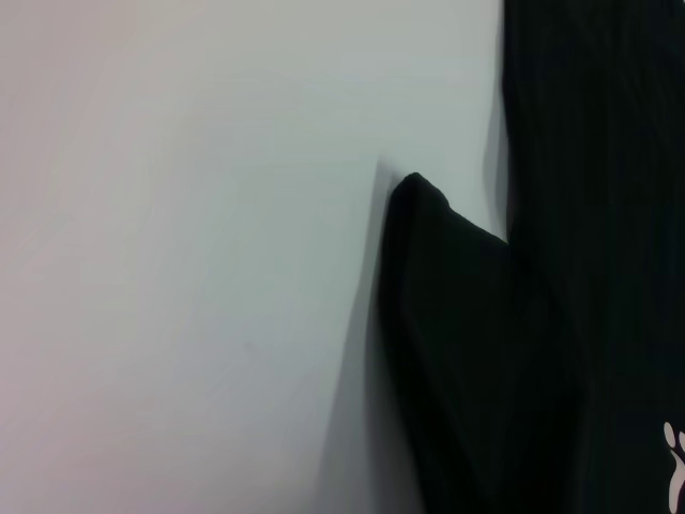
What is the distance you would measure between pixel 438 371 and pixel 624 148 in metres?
0.257

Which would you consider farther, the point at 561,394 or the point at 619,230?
the point at 619,230

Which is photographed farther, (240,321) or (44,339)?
(240,321)

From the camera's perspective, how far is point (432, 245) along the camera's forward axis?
0.235 metres

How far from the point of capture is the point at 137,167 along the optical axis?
0.158 m

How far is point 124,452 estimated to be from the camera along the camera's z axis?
139 millimetres

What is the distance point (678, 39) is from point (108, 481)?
58.7 centimetres

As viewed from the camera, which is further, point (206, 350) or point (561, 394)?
point (561, 394)

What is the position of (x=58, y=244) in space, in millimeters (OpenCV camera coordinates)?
(-59, -3, 139)

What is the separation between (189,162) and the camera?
0.555 ft

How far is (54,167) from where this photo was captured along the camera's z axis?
0.143m

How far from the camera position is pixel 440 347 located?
0.733 ft

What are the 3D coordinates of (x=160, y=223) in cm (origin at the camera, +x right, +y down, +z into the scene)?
(-4.2, -0.9, 15.8)

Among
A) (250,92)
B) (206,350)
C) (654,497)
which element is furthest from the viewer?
(654,497)

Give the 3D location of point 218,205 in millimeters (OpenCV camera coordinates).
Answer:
(-31, -15, 173)

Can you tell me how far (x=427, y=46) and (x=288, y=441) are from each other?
175mm

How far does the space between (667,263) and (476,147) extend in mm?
203

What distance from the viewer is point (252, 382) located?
6.57 inches

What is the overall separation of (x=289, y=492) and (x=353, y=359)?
0.045m

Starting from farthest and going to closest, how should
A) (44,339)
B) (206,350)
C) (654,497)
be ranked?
(654,497) → (206,350) → (44,339)

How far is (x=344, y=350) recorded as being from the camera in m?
0.194

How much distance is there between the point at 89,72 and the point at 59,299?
0.181 ft

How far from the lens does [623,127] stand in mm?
409
